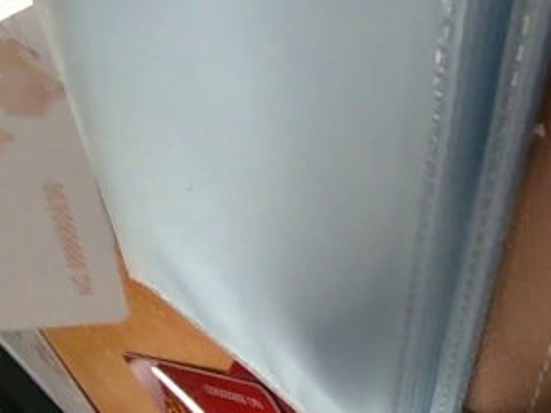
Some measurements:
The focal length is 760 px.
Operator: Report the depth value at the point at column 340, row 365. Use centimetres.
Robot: 9.5cm
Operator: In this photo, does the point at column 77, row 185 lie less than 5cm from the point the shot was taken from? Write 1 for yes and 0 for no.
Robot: 0
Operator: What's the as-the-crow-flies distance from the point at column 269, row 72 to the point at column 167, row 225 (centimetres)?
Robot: 4.2cm
